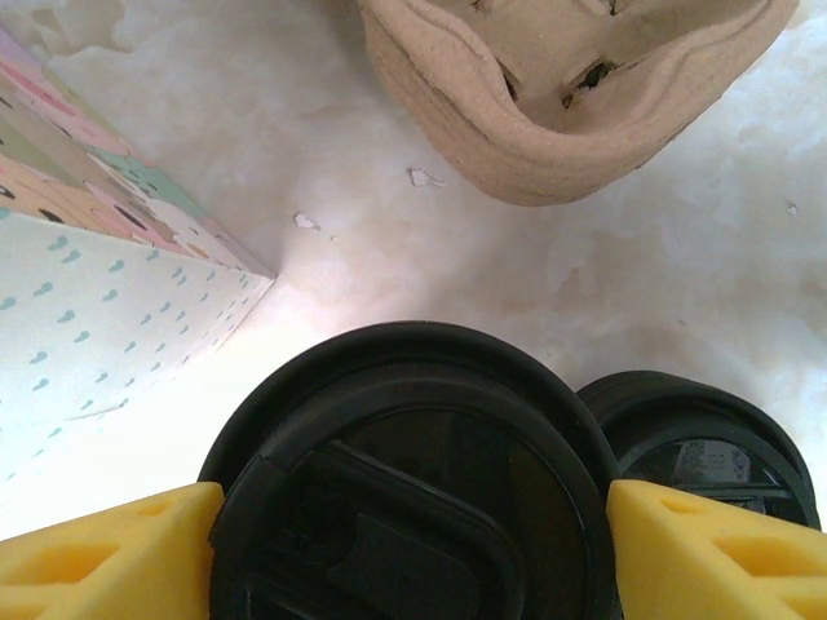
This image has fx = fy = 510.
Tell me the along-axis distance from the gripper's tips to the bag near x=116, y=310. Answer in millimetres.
approximately 40 millimetres
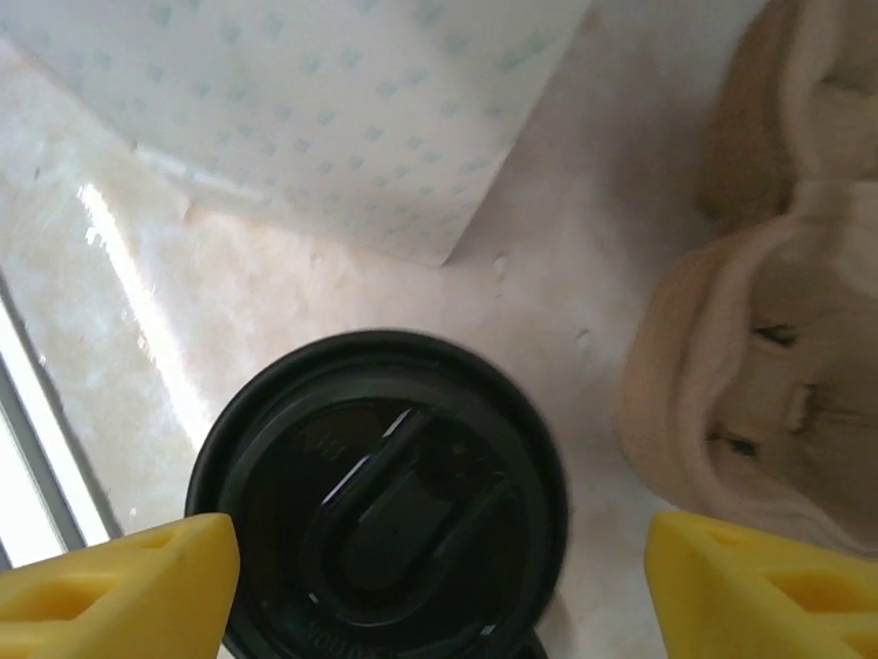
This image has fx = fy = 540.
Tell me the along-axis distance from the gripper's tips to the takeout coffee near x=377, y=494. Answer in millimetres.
approximately 25 millimetres
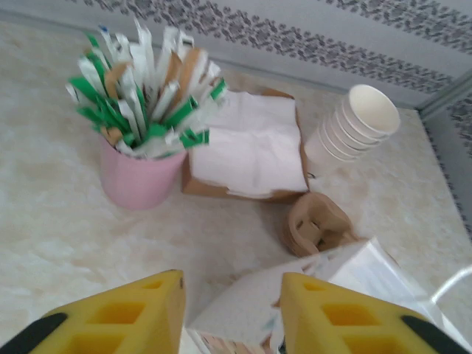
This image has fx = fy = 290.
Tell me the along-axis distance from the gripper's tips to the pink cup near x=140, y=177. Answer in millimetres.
approximately 226 millimetres
